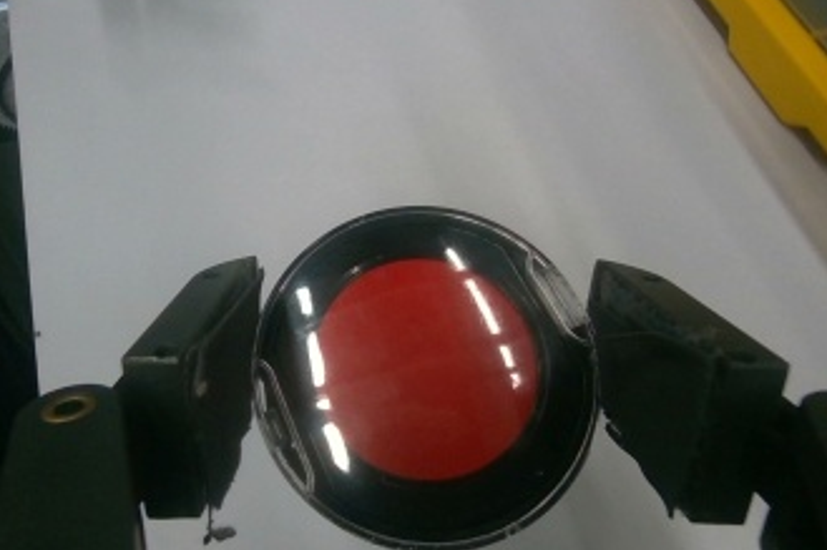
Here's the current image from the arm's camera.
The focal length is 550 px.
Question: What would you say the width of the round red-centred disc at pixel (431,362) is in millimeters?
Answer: Close to 34 mm.

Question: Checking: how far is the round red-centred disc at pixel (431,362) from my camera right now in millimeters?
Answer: I'd say 83 mm.

